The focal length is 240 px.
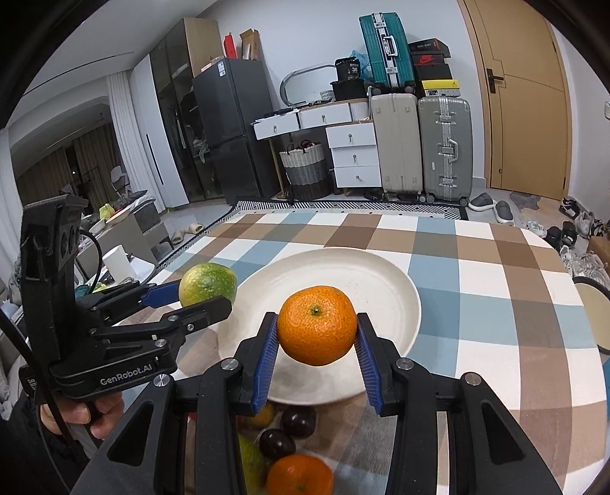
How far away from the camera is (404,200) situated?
5.462 feet

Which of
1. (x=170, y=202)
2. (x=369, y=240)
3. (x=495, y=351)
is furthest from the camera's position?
(x=170, y=202)

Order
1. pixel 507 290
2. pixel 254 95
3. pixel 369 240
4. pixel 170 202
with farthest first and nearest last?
pixel 170 202
pixel 254 95
pixel 369 240
pixel 507 290

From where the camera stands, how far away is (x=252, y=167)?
2108 millimetres

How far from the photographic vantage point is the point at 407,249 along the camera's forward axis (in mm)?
312

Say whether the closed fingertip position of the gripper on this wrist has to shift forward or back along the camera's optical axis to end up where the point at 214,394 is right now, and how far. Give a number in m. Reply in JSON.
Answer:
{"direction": "back", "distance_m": 0.070}

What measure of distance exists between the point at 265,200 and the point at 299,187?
0.453m

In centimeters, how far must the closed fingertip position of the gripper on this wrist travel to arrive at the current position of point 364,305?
11.9

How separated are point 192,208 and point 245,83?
79.71 inches

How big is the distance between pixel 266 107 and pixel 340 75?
1.041 m

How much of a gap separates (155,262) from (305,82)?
7.043ft

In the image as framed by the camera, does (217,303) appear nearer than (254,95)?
Yes

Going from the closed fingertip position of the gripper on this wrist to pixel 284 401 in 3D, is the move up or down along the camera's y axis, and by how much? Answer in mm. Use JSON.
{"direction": "down", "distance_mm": 60}

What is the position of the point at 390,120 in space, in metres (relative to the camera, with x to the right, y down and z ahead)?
(0.525, -1.003, 1.360)

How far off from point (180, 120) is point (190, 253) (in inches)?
118.52

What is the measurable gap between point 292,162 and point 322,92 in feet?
2.505

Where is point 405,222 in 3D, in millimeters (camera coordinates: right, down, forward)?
(152, -69, 374)

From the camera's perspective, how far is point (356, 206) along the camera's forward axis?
1744 millimetres

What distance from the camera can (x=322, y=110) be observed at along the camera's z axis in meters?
1.519

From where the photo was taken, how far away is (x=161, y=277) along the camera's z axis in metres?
0.388

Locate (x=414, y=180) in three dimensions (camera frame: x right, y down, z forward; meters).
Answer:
(0.734, -0.621, 1.553)

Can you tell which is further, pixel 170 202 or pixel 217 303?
pixel 170 202

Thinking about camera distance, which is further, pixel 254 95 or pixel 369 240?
pixel 254 95

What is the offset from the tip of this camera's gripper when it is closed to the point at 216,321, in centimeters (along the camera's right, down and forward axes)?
(-7.6, 0.7, 3.1)

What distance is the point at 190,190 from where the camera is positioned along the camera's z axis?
2981 millimetres

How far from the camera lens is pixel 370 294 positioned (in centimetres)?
24.7

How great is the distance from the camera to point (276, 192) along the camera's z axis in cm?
237.7
